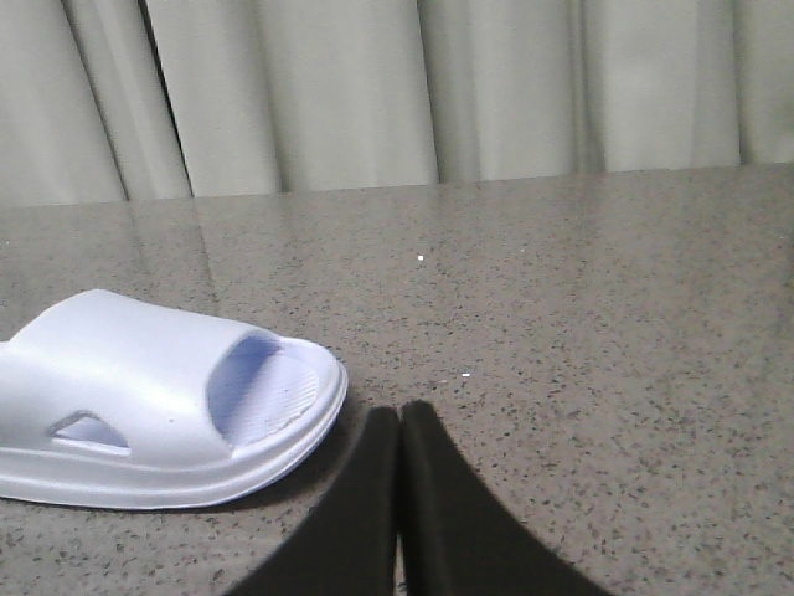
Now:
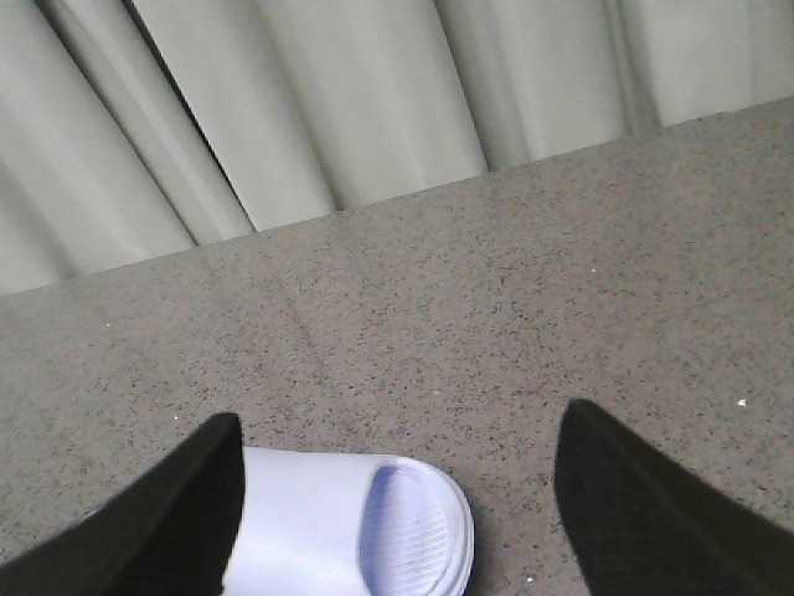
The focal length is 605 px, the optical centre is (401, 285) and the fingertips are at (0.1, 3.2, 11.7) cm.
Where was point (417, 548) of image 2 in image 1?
[279, 409]
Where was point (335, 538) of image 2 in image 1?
[187, 369]
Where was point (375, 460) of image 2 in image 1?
[255, 329]
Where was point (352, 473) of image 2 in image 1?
[226, 328]
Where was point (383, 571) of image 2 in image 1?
[237, 424]
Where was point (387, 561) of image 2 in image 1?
[243, 417]
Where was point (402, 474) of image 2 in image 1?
[283, 355]
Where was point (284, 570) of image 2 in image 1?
[116, 385]
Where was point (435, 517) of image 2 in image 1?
[307, 382]
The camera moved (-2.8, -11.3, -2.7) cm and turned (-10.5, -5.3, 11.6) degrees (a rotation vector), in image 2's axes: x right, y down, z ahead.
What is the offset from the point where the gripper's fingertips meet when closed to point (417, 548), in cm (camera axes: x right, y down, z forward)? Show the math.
In image 1: (279, 409)
Lens distortion: small
Corrected for the turn = (279, 409) rotated by (10.5, 5.3, -11.6) degrees = (354, 312)
Disparity in y = 312 − 548 = -236 px
Pixels from centre = 312 − 285 = 27 px
Depth = (focal length × move down − pixels from centre × move ahead) / disparity = (605 × (-11.3) − 27 × (-2.7)) / (-236) = (-6836.5 − (-72.9)) / (-236) = -6763.6 / (-236) = 28.7 cm
Right of the camera ≈ 0.7 cm
Down from the camera ≈ 12.3 cm
From the fingertips = (right, down, depth) − fingertips = (0.7, 12.3, 28.7) − (0.1, 3.2, 11.7) = (0.6, 9.1, 17.0) cm
Between the fingers? no
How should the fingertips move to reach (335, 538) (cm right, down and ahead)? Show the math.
In image 1: (187, 369)
Lens distortion: small
Corrected for the turn = (187, 369) rotated by (10.5, 5.3, -11.6) degrees = (260, 292)
Disparity in y = 292 − 538 = -246 px
Pixels from centre = 292 − 285 = 7 px
Depth = (focal length × move down − pixels from centre × move ahead) / disparity = (605 × (-11.3) − 7 × (-2.7)) / (-246) = (-6836.5 − (-18.9)) / (-246) = -6817.6 / (-246) = 27.7 cm
Right of the camera = (x − centre x) × depth / focal length = (335 − 401) × 27.7 / 605 = -3.0 cm
Down from the camera = (y − centre y) × depth / focal length = (538 − 285) × 27.7 / 605 = 11.6 cm
From the fingertips = (right, down, depth) − fingertips = (-3.0, 11.6, 27.7) − (0.1, 3.2, 11.7) = (-3.1, 8.4, 16.0) cm
Between the fingers? no
